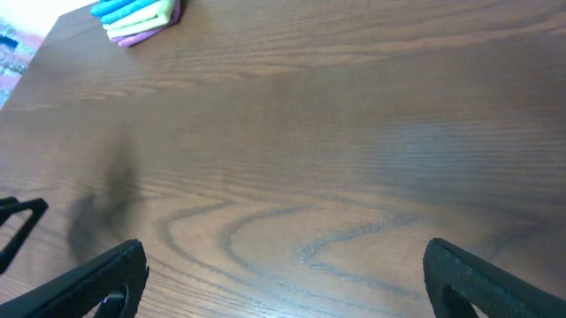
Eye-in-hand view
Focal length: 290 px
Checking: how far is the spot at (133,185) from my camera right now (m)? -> 0.413 metres
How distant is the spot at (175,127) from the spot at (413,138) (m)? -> 0.323 metres
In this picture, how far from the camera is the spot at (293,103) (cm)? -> 35.3 centimetres
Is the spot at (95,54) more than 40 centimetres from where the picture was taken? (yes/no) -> yes
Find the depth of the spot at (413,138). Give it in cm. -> 27.6 centimetres
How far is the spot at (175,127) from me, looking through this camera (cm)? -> 42.7 centimetres
